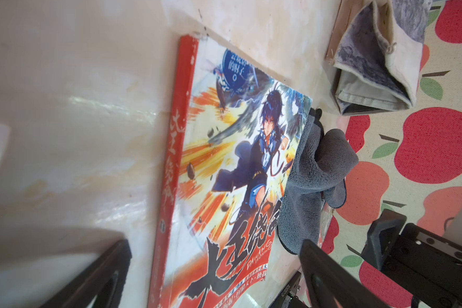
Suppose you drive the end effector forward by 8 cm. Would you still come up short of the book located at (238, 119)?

No

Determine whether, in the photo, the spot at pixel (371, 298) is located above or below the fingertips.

Below

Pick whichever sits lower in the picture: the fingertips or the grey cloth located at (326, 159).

The fingertips

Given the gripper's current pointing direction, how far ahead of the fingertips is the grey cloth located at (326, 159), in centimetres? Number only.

14.4

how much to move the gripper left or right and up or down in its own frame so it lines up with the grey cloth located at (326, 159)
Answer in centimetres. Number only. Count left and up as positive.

(-15.1, -3.4)

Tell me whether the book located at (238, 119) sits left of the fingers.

No

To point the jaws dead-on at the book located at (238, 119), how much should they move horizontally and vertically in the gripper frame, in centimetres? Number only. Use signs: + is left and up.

(-1.5, 5.1)

